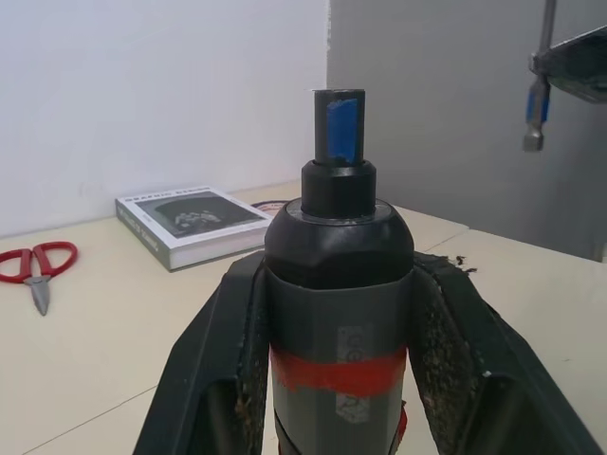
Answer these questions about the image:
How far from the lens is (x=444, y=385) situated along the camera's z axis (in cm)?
6.7

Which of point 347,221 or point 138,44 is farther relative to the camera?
point 138,44

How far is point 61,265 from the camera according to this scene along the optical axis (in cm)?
40.5

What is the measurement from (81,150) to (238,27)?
0.325 meters

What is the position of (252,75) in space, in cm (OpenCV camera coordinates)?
(-9.3, -27.9, 68.1)

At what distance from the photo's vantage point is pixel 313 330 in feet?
0.252

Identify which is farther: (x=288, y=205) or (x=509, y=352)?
(x=288, y=205)

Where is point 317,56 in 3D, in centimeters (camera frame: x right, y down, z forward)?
(2.7, -35.5, 77.0)

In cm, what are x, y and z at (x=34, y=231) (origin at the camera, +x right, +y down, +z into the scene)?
(-36.6, 0.3, 50.8)

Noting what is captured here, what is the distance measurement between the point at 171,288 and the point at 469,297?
1.163 feet

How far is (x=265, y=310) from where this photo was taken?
0.080 m

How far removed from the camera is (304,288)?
0.075 m

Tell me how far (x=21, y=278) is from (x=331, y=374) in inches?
16.28

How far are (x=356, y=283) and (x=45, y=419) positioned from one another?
248 mm

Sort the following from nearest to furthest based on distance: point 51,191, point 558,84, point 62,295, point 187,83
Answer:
point 558,84
point 62,295
point 51,191
point 187,83

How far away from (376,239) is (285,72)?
2.381 ft

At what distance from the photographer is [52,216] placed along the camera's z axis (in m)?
0.519

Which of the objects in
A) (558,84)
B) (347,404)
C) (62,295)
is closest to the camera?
(347,404)

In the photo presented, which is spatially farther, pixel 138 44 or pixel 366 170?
pixel 138 44

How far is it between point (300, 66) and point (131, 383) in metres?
0.665

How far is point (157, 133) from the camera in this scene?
59.1cm

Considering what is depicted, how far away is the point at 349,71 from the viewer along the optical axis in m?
0.761

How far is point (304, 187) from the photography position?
8.1 centimetres
